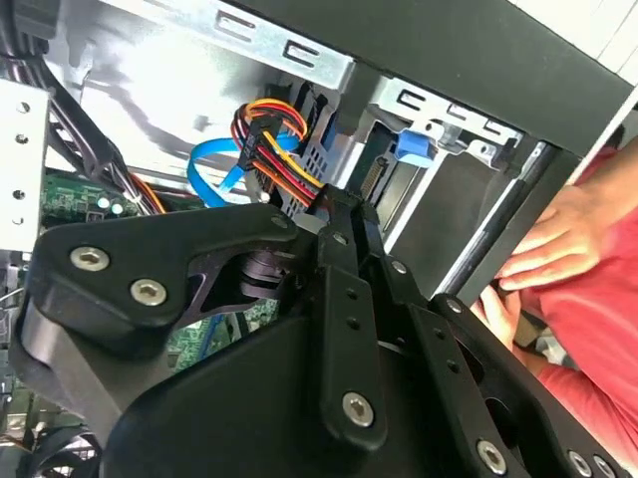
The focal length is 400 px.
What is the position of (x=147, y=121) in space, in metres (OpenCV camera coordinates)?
(-0.123, -0.083, 0.284)

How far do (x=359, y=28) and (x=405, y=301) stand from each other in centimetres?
8.7

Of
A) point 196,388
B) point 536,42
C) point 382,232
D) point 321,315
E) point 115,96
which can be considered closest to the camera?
point 196,388

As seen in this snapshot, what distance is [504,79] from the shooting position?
0.152 m

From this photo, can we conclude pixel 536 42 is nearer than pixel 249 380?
No

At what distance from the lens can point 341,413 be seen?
0.060 meters

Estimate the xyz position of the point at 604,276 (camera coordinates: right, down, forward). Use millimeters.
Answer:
(472, 64, 642)

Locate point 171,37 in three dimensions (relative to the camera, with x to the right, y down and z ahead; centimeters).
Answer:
(-9.6, -13.2, 25.8)

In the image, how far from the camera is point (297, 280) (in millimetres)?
116

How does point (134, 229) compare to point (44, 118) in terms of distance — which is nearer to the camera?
point (134, 229)

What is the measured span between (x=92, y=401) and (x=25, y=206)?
0.331 ft

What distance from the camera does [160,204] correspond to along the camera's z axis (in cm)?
24.9

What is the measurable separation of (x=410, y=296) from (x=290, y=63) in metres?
0.083

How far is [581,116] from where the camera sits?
0.175m

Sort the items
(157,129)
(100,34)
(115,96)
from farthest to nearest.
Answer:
(157,129) > (115,96) > (100,34)

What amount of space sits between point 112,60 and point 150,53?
24 mm

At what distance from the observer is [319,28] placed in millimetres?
122

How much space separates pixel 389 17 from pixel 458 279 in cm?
14.6

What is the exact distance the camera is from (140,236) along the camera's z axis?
0.264 feet

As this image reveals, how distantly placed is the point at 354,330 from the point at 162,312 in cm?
3.6

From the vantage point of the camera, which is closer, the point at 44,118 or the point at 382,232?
the point at 44,118

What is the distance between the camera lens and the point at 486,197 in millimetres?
209

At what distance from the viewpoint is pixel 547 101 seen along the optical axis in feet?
0.541
